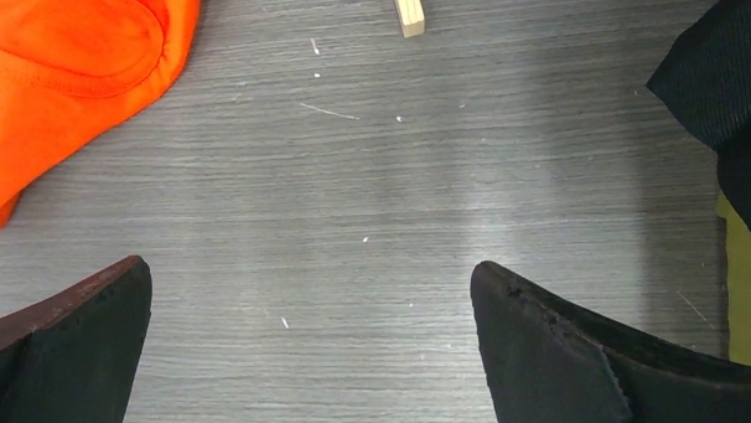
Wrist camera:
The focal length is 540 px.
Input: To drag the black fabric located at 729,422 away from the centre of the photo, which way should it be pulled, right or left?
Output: right
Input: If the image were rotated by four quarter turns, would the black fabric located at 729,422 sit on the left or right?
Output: right
